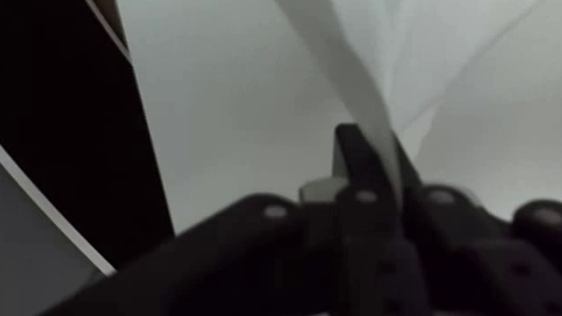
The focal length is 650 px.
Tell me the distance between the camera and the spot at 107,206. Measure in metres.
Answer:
The range from the camera to the spot at 107,206 is 1.30 m.
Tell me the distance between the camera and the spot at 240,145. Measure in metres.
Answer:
The range from the camera to the spot at 240,145 is 0.66 m.
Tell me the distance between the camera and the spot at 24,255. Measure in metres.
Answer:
The range from the camera to the spot at 24,255 is 1.33 m.
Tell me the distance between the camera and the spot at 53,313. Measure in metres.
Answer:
The range from the camera to the spot at 53,313 is 0.09 m.
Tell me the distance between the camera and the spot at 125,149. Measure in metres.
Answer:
The range from the camera to the spot at 125,149 is 1.35 m.
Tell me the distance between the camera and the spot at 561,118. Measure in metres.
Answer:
The range from the camera to the spot at 561,118 is 0.52 m.
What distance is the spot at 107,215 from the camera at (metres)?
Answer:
The image puts the spot at 107,215 at a depth of 1.29 m.
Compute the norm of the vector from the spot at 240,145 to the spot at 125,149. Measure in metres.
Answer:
Taking depth into account, the spot at 240,145 and the spot at 125,149 are 0.74 m apart.
